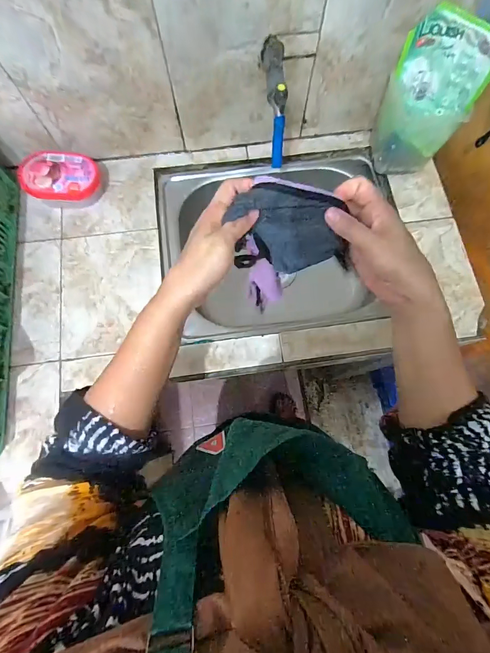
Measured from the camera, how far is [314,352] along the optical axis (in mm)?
589

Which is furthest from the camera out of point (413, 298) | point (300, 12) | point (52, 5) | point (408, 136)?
point (408, 136)

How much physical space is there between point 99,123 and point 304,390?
2.077 ft

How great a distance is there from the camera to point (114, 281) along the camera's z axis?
632 millimetres

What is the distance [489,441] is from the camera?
0.311m

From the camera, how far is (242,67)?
54.3 centimetres

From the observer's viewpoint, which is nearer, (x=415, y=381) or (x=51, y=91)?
(x=415, y=381)

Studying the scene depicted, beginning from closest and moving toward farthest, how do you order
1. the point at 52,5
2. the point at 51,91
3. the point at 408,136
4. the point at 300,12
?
1. the point at 52,5
2. the point at 300,12
3. the point at 51,91
4. the point at 408,136

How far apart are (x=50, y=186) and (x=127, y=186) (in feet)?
0.472

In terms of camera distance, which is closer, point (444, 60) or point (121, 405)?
point (121, 405)

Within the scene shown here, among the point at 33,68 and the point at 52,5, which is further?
the point at 33,68

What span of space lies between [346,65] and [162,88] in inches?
12.77

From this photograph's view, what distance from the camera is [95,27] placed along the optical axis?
1.548 feet

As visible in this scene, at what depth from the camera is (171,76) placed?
552 mm

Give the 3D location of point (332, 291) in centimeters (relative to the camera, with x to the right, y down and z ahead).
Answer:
(14.3, -5.7, 53.1)

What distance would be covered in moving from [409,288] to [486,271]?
0.659 meters

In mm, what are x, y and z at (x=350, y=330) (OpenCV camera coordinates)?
(189, 6, 585)

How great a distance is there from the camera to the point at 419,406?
33.1cm

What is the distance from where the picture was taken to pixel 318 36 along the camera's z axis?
525 mm

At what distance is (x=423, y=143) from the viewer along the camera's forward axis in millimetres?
609

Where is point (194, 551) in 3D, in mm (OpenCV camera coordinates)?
(-35, 155, 224)

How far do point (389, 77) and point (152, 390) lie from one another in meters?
0.676

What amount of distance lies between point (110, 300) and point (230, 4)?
1.640ft
